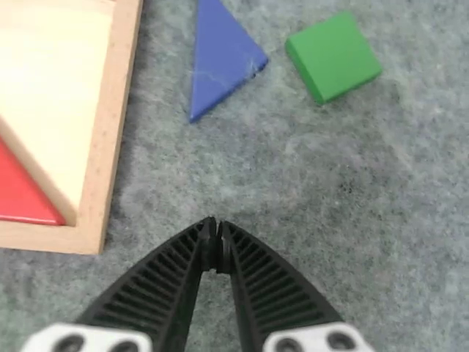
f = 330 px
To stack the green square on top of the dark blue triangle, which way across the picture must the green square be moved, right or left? Left.
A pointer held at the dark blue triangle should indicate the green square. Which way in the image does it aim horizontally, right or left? Right.
